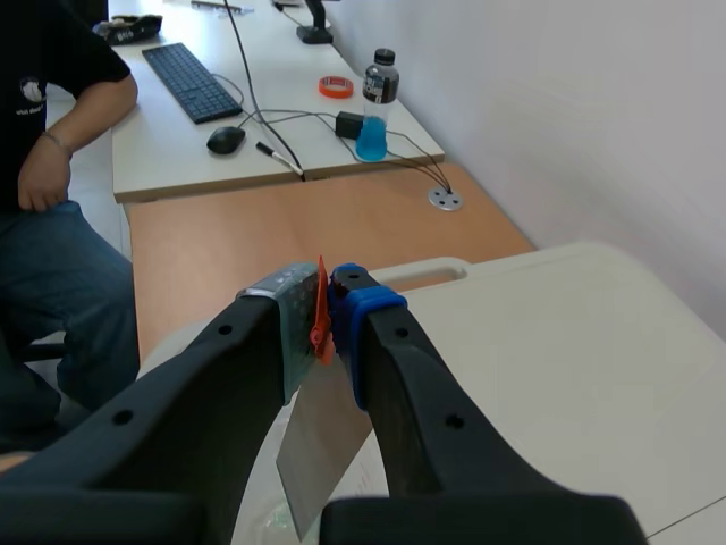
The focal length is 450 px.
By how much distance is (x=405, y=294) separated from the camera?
1.408 feet

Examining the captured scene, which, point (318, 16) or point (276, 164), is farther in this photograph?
point (318, 16)

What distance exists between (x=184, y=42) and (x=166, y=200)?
27.05 inches

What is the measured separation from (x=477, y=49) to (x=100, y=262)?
2.907 ft

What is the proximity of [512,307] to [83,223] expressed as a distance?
91.9cm

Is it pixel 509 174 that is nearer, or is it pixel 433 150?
pixel 509 174

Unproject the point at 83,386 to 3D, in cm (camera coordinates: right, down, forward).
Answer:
(-69.4, 28.2, 106.2)

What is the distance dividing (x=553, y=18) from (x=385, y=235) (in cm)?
44.8

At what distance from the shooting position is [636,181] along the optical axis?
639 mm

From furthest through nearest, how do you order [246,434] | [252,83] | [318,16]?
1. [318,16]
2. [252,83]
3. [246,434]

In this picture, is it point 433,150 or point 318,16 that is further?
point 318,16

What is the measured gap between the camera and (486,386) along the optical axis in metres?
0.378

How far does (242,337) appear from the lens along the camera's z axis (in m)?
0.086

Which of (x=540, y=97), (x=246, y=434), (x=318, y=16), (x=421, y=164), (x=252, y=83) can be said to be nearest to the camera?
(x=246, y=434)

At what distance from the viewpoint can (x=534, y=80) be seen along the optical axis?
2.527ft

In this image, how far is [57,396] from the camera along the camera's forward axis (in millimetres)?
952

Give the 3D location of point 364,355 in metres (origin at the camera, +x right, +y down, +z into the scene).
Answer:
(-0.001, 0.020, 0.104)

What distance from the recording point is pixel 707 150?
54.6 cm

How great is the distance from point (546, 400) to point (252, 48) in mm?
1267

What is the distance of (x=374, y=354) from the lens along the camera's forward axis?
0.306 ft

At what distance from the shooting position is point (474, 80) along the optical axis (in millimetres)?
911

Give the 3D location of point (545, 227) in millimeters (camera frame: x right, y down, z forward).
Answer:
(325, -79, 824)

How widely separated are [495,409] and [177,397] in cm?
33.8
